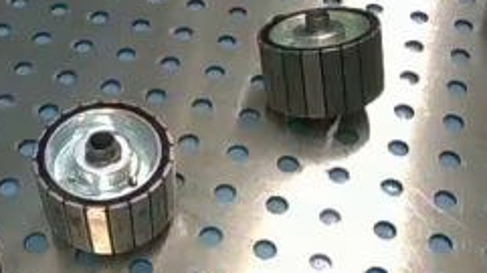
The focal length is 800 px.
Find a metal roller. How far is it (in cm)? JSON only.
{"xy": [106, 158], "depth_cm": 21.0}
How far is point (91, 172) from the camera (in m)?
0.21
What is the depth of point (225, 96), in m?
0.25
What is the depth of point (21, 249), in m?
0.22
